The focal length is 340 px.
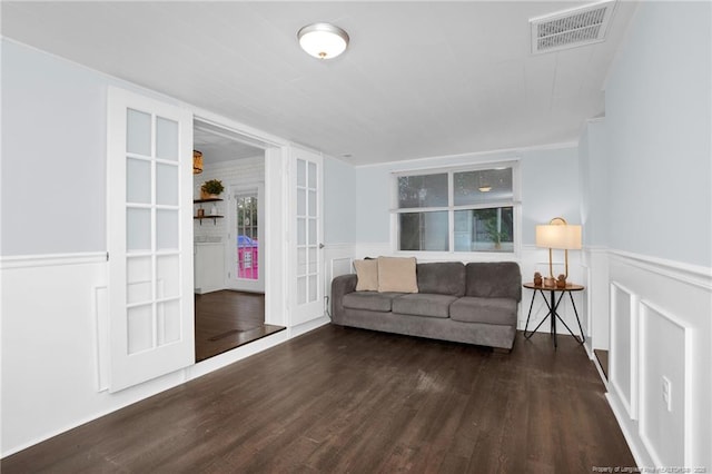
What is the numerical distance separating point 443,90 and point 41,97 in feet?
8.82

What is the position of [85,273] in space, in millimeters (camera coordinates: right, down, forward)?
(-1800, 240, 2252)

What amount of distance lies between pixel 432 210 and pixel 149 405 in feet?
13.1

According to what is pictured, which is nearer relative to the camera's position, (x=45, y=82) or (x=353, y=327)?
(x=45, y=82)

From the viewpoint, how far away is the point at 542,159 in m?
4.28

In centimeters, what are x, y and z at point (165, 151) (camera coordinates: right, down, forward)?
(-151, -67, 269)

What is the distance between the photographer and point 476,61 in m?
2.23

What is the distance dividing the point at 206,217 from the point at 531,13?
6658 millimetres

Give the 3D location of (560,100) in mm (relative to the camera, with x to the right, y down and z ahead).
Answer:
(1726, -1152, 2865)

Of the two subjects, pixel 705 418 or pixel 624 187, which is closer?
pixel 705 418

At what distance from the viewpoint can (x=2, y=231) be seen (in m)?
1.90

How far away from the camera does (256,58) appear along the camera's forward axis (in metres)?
2.18

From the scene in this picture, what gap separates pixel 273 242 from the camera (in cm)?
409

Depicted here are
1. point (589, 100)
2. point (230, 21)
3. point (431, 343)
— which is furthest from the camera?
point (431, 343)

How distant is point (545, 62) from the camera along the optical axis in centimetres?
226

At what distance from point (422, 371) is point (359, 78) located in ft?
8.20

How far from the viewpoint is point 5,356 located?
190 centimetres

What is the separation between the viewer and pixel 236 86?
257 cm

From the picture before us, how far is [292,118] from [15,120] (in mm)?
1956

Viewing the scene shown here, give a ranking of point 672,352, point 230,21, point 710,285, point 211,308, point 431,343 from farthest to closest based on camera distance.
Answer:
point 211,308 → point 431,343 → point 230,21 → point 672,352 → point 710,285

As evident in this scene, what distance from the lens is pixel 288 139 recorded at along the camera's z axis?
3.99 metres

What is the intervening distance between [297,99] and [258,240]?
4.24 metres

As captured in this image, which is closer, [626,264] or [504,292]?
[626,264]
